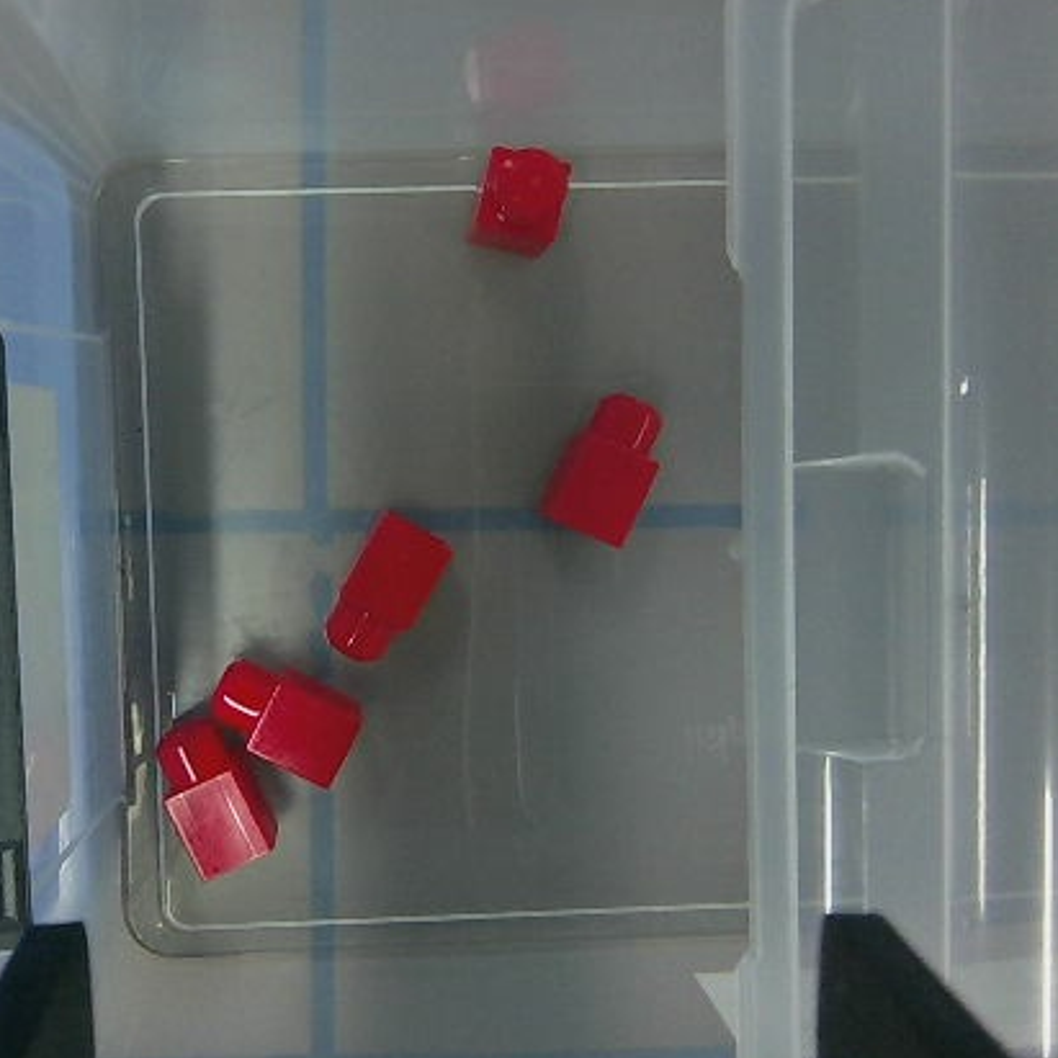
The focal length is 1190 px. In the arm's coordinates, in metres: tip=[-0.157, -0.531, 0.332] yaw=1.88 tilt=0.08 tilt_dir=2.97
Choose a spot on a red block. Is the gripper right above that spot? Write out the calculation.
Red block: pixel (402, 562)
Where the gripper would land: (364, 629)
Error right in the picture ≈ 0.015 m
Error up in the picture ≈ 0.025 m
Picture right, in the arm's axes = (cos(yaw), sin(yaw)) = (cos(1.88), sin(1.88)) = (-0.304, 0.953)
Picture up, in the arm's axes = (-sin(yaw), cos(yaw)) = (-0.953, -0.304)
Move = error right * picture right + error up * picture up = 0.015 * (-0.304, 0.953) + 0.025 * (-0.953, -0.304) = (-0.028, 0.007) m
Target = tip + move = (-0.157, -0.531) + (-0.028, 0.007) = (-0.185, -0.524) m
Length of the move = sqrt((-0.028)^2 + 0.007^2) = 0.029 m
Lined up (within 0.02 m)? 0.029 >= 0.02, so no
